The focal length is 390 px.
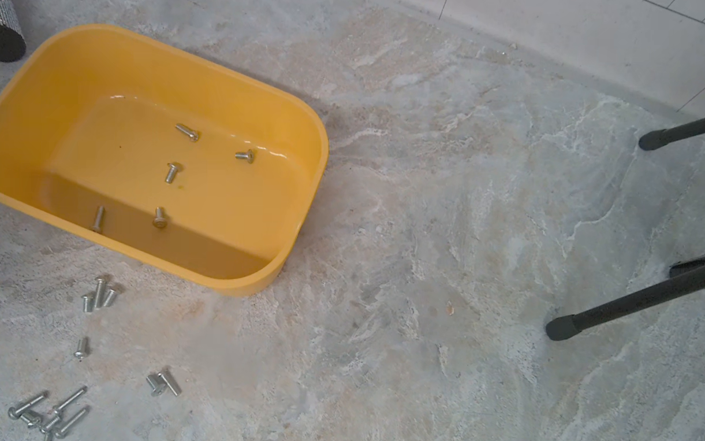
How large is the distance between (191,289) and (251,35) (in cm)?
27.0

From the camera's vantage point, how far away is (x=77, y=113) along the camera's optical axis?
1.189 feet

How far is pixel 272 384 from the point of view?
29.9cm

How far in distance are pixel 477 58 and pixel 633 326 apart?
0.308 meters

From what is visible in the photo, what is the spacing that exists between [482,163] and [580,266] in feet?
0.435

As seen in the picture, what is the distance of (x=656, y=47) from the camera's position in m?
0.456

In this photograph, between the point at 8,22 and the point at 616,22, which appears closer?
the point at 8,22

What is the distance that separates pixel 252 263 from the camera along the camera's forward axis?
0.336 meters

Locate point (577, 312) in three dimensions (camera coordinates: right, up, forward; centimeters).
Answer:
(20.6, -8.2, 36.0)

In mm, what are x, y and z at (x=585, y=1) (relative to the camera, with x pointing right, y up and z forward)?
(245, 212, 450)

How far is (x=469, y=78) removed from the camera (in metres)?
0.458

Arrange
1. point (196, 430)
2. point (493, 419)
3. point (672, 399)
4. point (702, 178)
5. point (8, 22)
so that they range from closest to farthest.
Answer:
1. point (196, 430)
2. point (493, 419)
3. point (672, 399)
4. point (8, 22)
5. point (702, 178)

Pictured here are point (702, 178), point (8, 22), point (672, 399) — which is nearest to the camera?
point (672, 399)

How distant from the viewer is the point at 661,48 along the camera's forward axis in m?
0.455

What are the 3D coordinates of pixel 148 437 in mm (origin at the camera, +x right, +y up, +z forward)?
(-155, -153, 272)

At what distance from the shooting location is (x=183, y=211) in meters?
0.347

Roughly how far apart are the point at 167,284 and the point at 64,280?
8.3 centimetres

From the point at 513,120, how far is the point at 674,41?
181 millimetres

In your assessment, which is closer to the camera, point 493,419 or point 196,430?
point 196,430

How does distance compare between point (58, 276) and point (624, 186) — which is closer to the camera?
point (58, 276)

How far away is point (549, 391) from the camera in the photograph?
1.072 ft

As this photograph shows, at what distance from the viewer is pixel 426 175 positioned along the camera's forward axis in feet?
1.308

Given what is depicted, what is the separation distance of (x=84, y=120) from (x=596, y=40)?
0.543 meters
